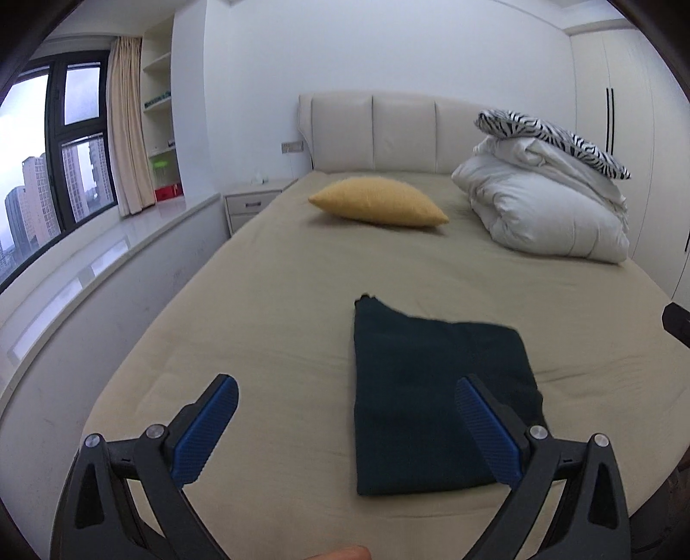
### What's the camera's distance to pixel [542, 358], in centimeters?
Depth: 31.9 centimetres.

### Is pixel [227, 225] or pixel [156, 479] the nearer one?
Pixel [156, 479], by the look of it.

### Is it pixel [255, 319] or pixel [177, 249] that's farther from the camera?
Pixel [177, 249], by depth.

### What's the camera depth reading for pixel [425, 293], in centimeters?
Around 47.7 centimetres.

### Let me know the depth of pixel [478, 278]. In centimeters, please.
52.3 centimetres, roughly.

